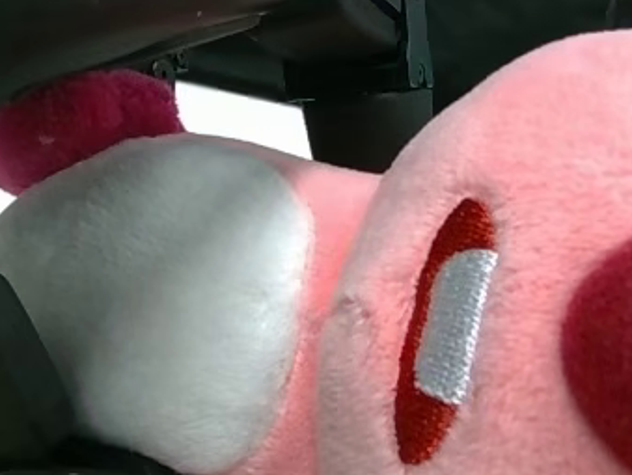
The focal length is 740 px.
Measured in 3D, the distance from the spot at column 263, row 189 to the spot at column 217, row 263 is 1.3 cm.
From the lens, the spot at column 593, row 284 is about 7.8 cm away.
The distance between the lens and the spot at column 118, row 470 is 9.5 cm.
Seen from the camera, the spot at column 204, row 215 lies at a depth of 10.6 cm.
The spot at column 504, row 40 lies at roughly 72.1 cm from the camera.
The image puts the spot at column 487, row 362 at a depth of 8.2 cm.
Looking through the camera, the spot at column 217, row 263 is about 10.2 cm away.
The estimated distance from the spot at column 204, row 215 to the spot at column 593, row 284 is 5.4 cm.
